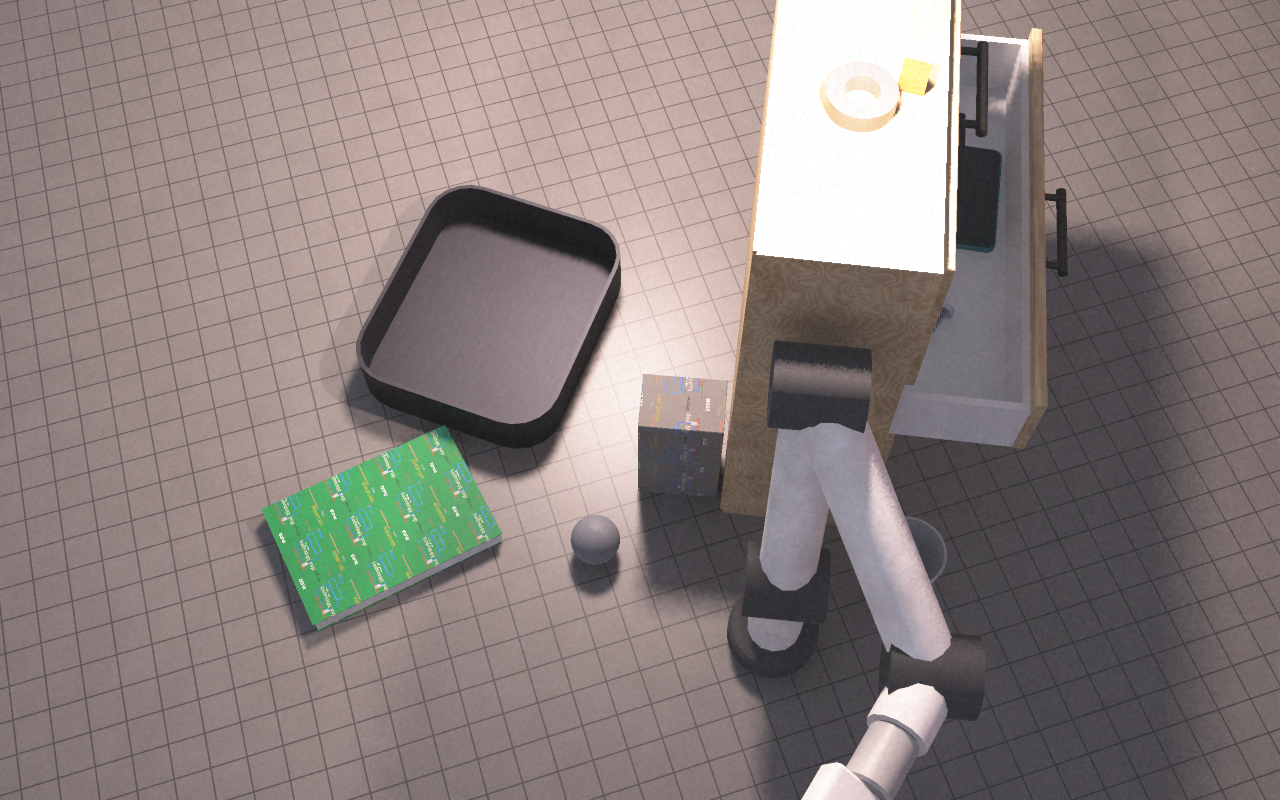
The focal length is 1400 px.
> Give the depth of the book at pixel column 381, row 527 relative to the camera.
1.62 m
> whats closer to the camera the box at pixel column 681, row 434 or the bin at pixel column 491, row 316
the box
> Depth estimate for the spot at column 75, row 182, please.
1.88 m
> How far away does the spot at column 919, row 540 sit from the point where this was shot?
1.56 m
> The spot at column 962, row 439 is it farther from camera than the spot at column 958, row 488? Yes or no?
no
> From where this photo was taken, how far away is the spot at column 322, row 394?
1.73 m
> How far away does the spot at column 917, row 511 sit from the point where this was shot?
1.66 m
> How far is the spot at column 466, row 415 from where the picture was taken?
1.66 m
